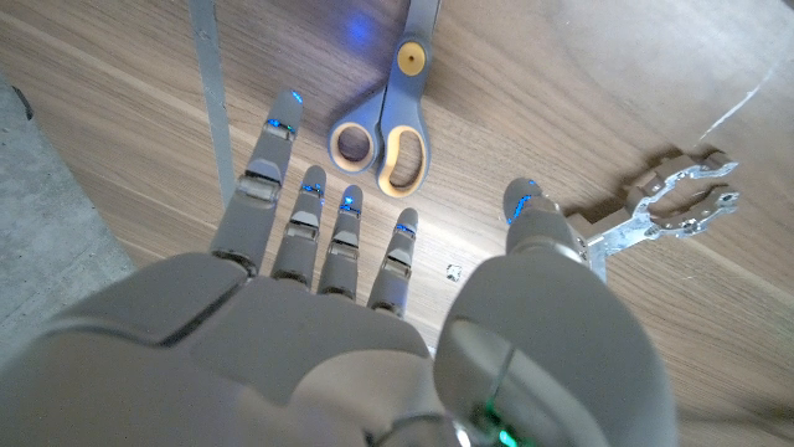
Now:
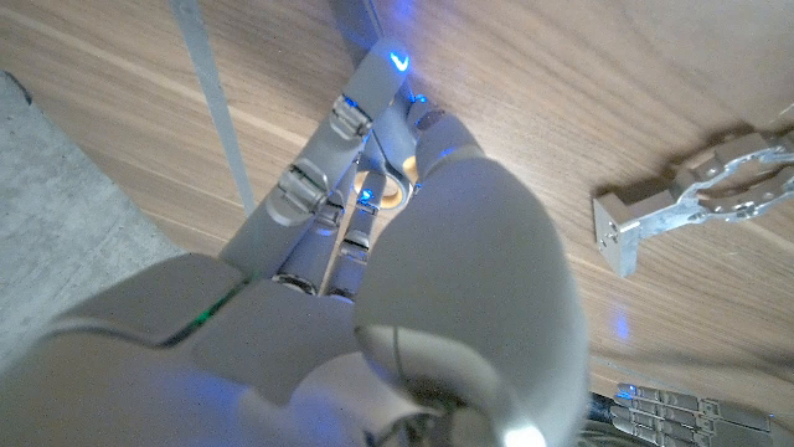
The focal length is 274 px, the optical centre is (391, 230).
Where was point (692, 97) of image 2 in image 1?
[630, 123]
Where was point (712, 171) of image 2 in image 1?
[656, 188]
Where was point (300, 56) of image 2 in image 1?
[303, 80]
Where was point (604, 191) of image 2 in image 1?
[571, 212]
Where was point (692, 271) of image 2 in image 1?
[659, 297]
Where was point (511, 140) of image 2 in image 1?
[486, 162]
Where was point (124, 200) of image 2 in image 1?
[101, 226]
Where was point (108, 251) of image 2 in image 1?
[71, 279]
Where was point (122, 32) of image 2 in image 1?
[141, 54]
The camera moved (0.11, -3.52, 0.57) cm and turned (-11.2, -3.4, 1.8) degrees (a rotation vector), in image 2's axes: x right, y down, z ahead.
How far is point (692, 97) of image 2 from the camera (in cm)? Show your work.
In image 1: (630, 123)
Lens distortion: small, but non-square pixels can throw off triangulation
Depth by eye ≈ 14.5 cm
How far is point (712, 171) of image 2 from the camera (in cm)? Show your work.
In image 1: (656, 188)
Lens distortion: small
Without the rotation = (656, 188) rotated by (11.2, 3.4, -1.8) degrees = (704, 116)
Disparity in y = 116 − 171 = -55 px
Pixels from centre = 116 − 230 = -114 px
Depth = (focal length × move down − pixels from centre × move ahead) / disparity = (274 × (-3.52) − (-114) × 0.57) / (-55) = (-964.48 − (-64.98)) / (-55) = -899.5 / (-55) = 16.4 cm
